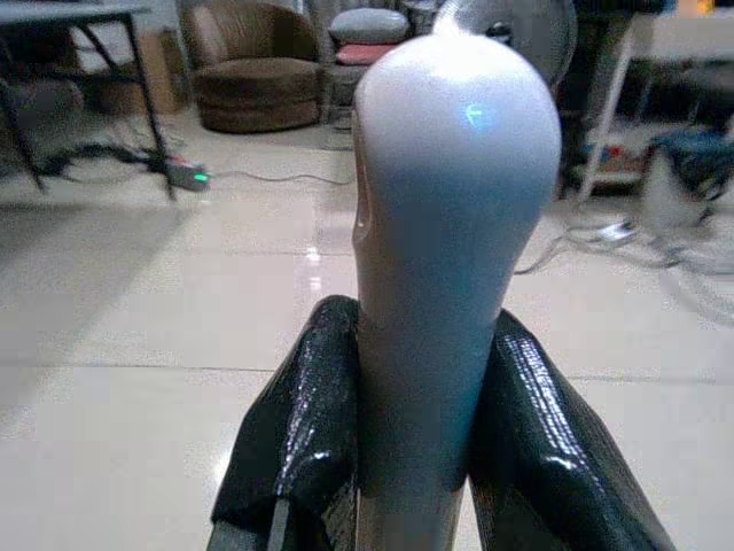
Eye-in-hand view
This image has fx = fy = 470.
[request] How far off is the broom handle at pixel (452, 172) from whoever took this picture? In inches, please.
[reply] 2.3
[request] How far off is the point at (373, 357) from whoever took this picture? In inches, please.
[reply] 2.7
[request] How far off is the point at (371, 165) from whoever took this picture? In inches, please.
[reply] 2.4
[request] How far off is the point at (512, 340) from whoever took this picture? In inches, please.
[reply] 2.7
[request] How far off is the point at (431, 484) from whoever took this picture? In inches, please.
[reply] 3.0
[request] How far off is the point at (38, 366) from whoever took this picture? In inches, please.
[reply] 37.9
